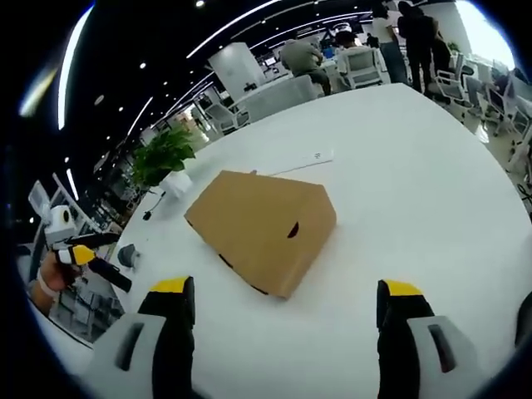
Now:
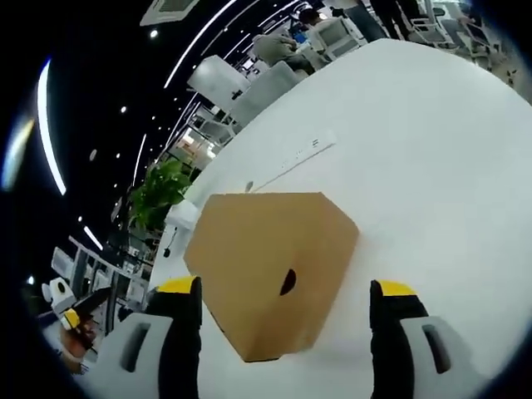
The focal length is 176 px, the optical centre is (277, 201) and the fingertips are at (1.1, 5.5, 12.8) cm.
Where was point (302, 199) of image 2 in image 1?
[306, 187]
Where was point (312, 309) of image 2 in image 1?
[297, 263]
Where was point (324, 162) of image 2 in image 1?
[322, 170]
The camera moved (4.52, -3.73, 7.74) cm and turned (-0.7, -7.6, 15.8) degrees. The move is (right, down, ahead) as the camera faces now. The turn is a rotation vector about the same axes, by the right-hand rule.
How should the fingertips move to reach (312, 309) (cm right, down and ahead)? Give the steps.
Same point in image 1: (297, 263)
Lens distortion: too large to triangulate
Estimated depth ≈ 13.6 cm
Right of the camera ≈ 3.1 cm
Down from the camera ≈ 9.8 cm
From the fingertips = (right, down, depth) − fingertips = (3.1, 9.8, 13.6) − (1.1, 5.5, 12.8) = (2.0, 4.3, 0.8) cm
Between the fingers? no
